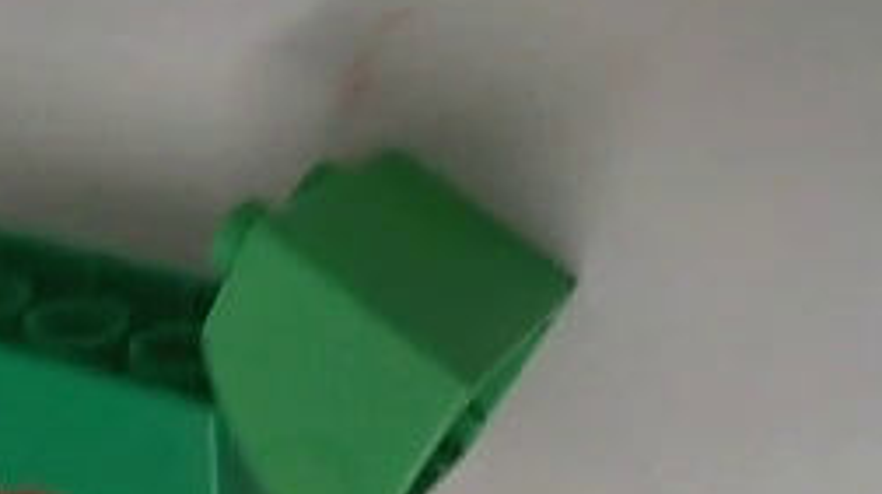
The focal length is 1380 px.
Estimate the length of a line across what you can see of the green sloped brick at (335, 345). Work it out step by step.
Actual span ≈ 4.0 cm
Edges: (241, 453), (466, 198)
Apparent span = √((466 - 241)² + (453 - 198)²) = 340 px
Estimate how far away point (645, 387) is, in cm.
16.8
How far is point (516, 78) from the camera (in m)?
0.158
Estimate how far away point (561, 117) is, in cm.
15.8
